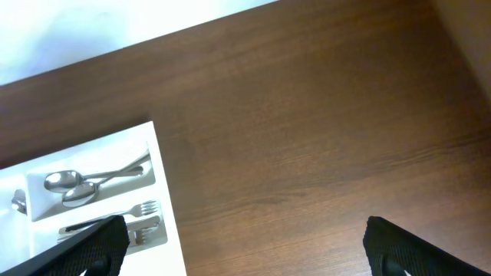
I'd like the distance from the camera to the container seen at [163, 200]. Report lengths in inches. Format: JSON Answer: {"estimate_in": 16.7}
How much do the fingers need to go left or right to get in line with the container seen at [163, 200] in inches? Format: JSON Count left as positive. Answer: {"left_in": 5.4}
